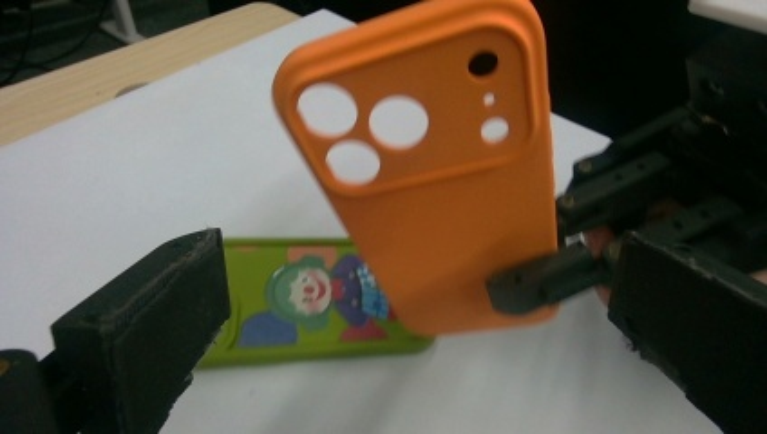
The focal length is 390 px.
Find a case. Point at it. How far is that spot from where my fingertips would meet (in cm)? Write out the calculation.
Where the fingertips would meet: at (416, 243), depth ≈ 11.4 cm
Case: at (453, 208), depth ≈ 13.4 cm
Forward = object depth − fingertip depth = 13.4 − 11.4 = 2.0 cm
Right of the fingertips ≈ 1.4 cm
Down from the fingertips ≈ -1.0 cm
Total distance = √(forward² + right² + down²) = √(2.0² + 1.4² + (-1.0)²) = 2.6 cm
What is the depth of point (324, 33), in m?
0.437
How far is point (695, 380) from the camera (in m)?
0.069
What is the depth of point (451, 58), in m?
0.098
